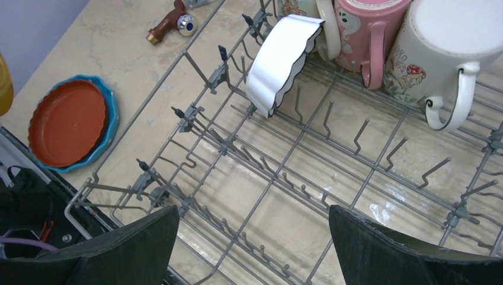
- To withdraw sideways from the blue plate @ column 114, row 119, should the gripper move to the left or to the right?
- right
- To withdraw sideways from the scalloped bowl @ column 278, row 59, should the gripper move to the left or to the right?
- left
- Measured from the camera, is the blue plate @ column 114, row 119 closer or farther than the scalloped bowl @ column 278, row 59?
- farther
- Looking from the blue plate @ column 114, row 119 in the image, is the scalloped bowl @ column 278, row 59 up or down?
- up
